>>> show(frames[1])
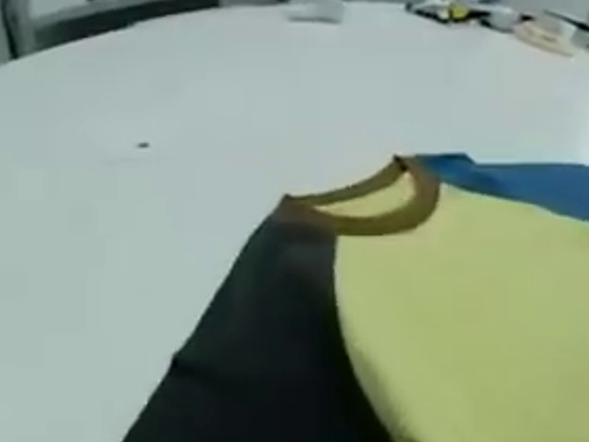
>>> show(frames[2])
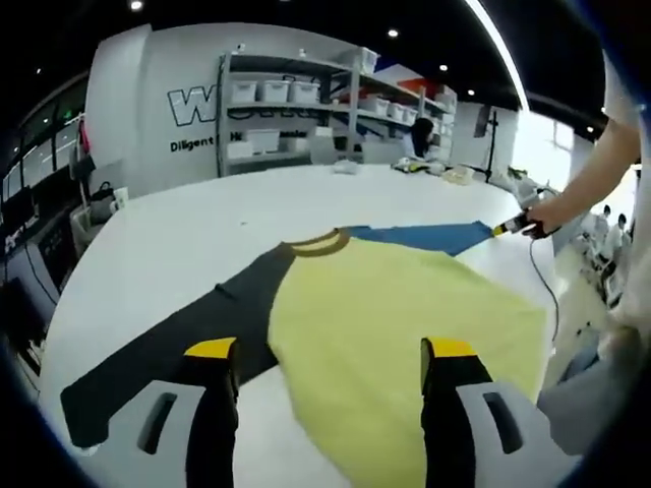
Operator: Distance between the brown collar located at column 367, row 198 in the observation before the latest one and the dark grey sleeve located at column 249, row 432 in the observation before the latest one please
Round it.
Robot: ~0.20 m
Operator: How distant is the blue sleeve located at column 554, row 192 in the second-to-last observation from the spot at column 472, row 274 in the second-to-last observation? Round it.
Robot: roughly 0.19 m
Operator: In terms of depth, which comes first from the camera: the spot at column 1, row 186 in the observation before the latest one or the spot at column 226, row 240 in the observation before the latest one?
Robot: I'd say the spot at column 226, row 240 in the observation before the latest one.
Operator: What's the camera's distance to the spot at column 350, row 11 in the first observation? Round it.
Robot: Around 1.09 m.
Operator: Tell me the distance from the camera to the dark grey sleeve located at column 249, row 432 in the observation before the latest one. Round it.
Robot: Depth: 0.17 m.
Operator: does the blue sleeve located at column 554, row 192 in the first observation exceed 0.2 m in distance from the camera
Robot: yes
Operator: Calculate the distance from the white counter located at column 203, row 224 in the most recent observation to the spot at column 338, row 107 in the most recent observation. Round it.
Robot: That's roughly 2.28 m.
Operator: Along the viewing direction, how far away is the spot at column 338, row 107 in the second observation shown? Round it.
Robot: Somewhere near 2.11 m.
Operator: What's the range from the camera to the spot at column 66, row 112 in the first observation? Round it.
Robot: Approximately 0.46 m.
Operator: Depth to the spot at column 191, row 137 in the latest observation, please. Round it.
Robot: About 1.88 m from the camera.
